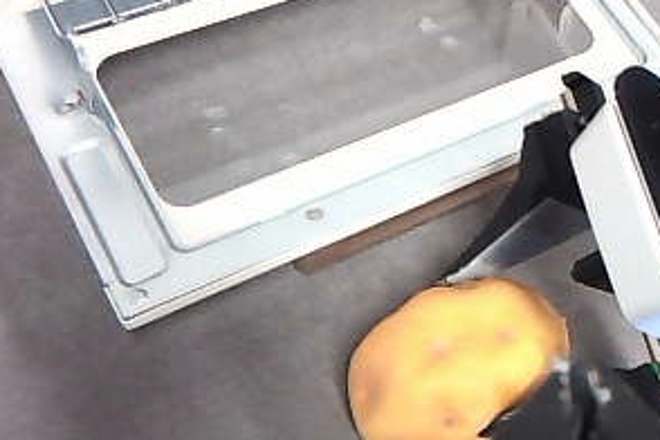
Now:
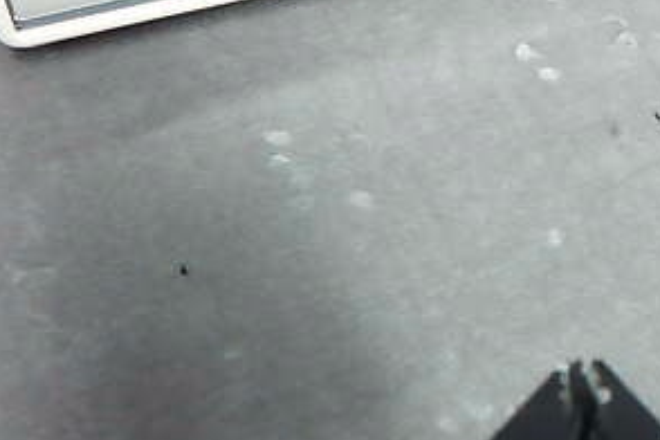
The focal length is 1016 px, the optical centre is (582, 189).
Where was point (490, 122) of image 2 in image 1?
[401, 88]
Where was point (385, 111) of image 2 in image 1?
[308, 85]
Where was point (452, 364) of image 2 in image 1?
[379, 290]
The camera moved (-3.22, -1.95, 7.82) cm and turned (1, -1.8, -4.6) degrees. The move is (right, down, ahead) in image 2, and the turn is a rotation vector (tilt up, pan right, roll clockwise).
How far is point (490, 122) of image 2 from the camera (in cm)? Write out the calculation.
In image 1: (401, 88)
Lens distortion: small
With the camera's turn undone = (401, 88) rotated by (-1, 1.8, 4.6) degrees = (442, 94)
Shift in x = 442 − 490 = -48 px
Pixels from centre = 442 − 582 = -140 px
Depth = (focal length × move right − pixels from centre × move ahead) / shift = (1016 × (-3.22) − (-140) × 7.82) / (-48) = (-3271.52 − (-1094.8)) / (-48) = -2176.72 / (-48) = 45.3 cm
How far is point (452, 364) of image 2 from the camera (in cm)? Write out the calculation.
In image 1: (379, 290)
Lens distortion: small
With the camera's turn undone = (379, 290) rotated by (-1, 1.8, 4.6) degrees = (404, 292)
Shift in y = 292 − 364 = -72 px
Pixels from centre = 292 − 189 = 103 px
Depth = (focal length × move down − pixels from centre × move ahead) / shift = (1016 × (-1.95) − 103 × 7.82) / (-72) = (-1981.2 − 805.46) / (-72) = -2786.66 / (-72) = 38.7 cm
